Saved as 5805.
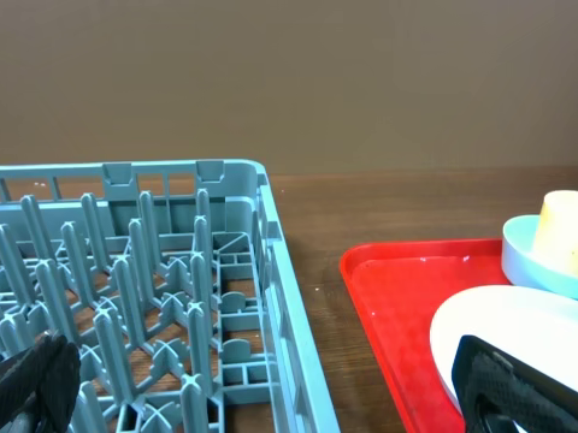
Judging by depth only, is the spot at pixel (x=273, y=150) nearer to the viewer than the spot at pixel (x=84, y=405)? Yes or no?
No.
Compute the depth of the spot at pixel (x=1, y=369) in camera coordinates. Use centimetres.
7.0
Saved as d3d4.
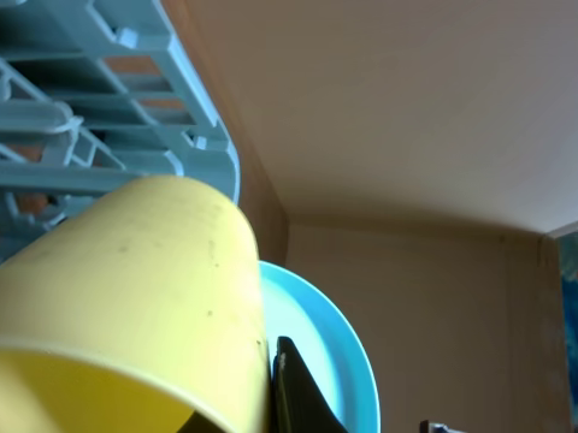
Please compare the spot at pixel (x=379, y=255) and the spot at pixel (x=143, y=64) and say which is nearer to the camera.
spot at pixel (x=143, y=64)
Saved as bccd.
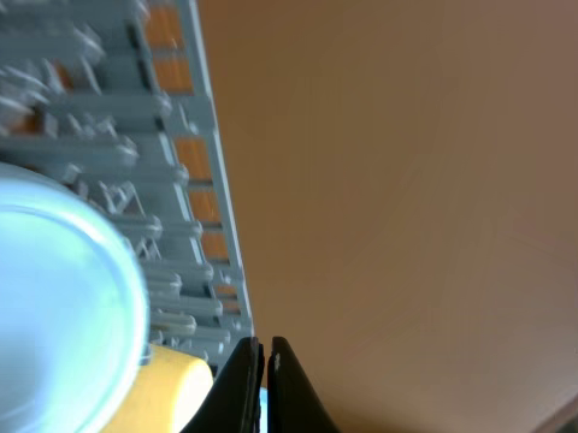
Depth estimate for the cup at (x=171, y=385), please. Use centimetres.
23.4
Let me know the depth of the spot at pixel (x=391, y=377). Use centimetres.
91.7
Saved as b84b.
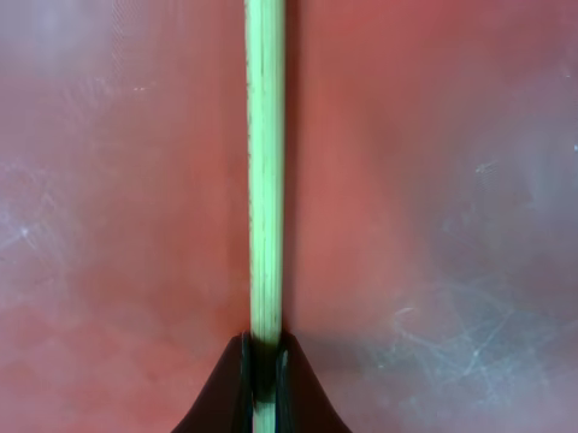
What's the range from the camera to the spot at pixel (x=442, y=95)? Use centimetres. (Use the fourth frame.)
7.6
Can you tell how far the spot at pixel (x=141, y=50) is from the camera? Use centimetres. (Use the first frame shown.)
50.4
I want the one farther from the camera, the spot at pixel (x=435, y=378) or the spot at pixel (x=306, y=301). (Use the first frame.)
spot at pixel (x=306, y=301)
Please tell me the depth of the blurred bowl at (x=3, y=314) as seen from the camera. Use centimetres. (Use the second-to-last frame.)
11.8
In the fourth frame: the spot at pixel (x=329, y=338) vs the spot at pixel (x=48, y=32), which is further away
spot at pixel (x=329, y=338)
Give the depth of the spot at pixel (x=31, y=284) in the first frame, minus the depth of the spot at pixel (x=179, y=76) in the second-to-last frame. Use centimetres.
5.8
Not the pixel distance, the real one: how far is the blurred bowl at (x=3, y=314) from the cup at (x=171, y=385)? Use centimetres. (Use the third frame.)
13.8
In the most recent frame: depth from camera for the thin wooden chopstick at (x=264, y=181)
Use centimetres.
7.8
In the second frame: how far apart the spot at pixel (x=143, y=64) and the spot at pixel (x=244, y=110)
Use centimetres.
41.9
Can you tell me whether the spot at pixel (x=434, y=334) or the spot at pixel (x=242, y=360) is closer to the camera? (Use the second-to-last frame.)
spot at pixel (x=242, y=360)
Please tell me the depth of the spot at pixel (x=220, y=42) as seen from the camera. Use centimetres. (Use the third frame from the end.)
45.0
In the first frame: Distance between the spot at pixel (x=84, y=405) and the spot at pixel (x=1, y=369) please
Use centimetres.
12.8
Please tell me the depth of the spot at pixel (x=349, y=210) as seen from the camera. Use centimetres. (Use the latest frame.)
8.3
